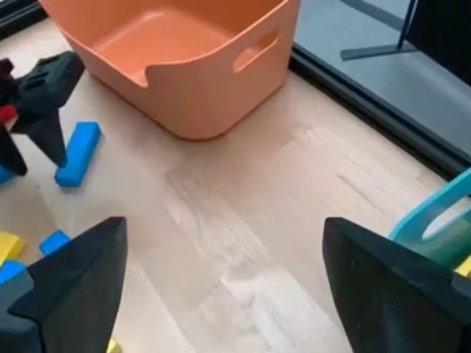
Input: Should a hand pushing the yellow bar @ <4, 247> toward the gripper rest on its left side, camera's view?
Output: Yes.
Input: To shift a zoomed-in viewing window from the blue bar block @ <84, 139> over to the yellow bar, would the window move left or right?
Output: Left.
